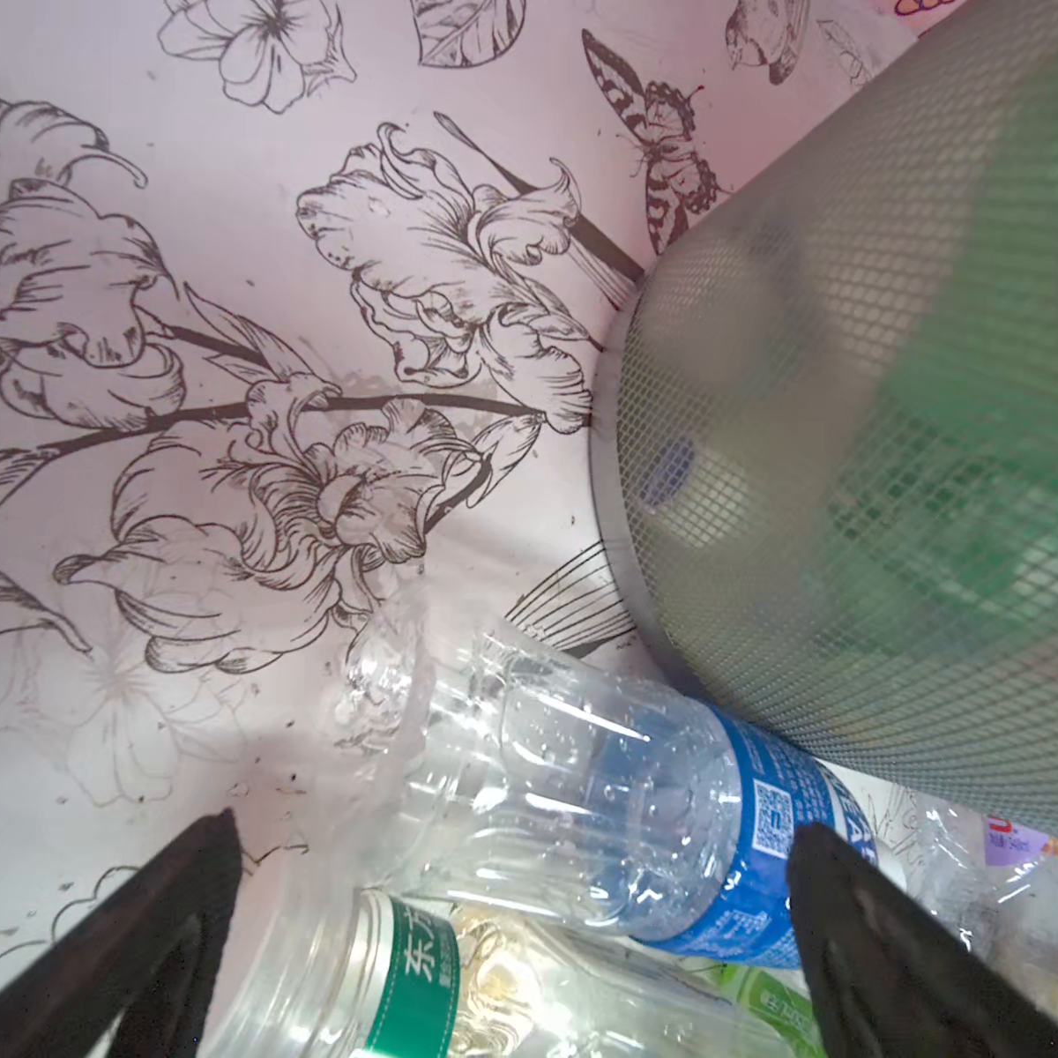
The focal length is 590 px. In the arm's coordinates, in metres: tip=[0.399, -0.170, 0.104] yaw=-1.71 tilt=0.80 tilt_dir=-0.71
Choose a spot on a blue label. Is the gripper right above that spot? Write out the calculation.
Blue label: pixel (793, 795)
Spot straight below the gripper: (367, 756)
Gap right in the picture ≈ 0.103 m
Gap up in the picture ≈ -0.010 m
Picture right, in the arm's axes = (cos(yaw), sin(yaw)) = (cos(-1.71), sin(-1.71)) = (-0.139, -0.990)
Picture up, in the arm's axes = (-sin(yaw), cos(yaw)) = (0.990, -0.139)
Move = gap right × picture right + gap up × picture up = 0.103 × (-0.139, -0.990) + (-0.010) × (0.990, -0.139) = (-0.024, -0.101) m
Target = tip + move = (0.399, -0.170) + (-0.024, -0.101) = (0.375, -0.271) m
Distance to move = √((-0.024)² + (-0.101)²) = 0.104 m
Lined up (within 0.02 m)? 0.104 ≥ 0.02, so no
